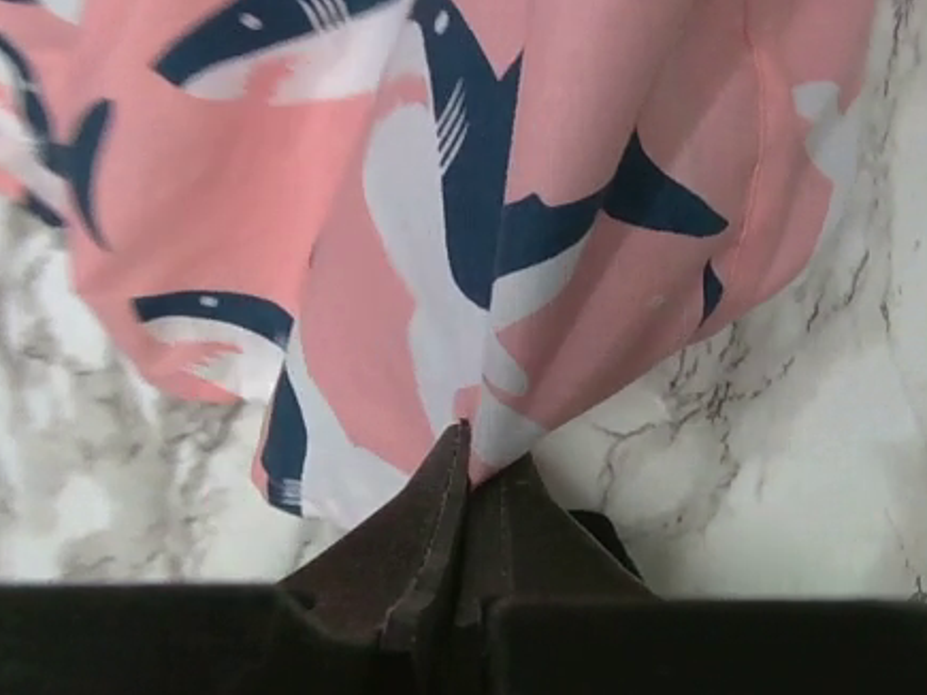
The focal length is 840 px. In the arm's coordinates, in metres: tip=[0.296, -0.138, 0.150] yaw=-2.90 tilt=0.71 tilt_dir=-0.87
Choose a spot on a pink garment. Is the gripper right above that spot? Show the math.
Pink garment: pixel (267, 7)
Going straight down, the gripper lands at: (652, 304)
Error right in the picture ≈ -0.109 m
Error up in the picture ≈ 0.092 m
Picture right, in the arm's axes = (cos(yaw), sin(yaw)) = (cos(-2.90), sin(-2.90)) = (-0.971, -0.239)
Picture up, in the arm's axes = (-sin(yaw), cos(yaw)) = (0.239, -0.971)
Move = error right · picture right + error up · picture up = -0.109 · (-0.971, -0.239) + 0.092 · (0.239, -0.971) = (0.128, -0.063) m
Goal = tip + move = (0.296, -0.138) + (0.128, -0.063) = (0.424, -0.201) m
Distance to move = √(0.128² + (-0.063)²) = 0.143 m
Lined up (within 0.02 m)? 0.143 ≥ 0.02, so no
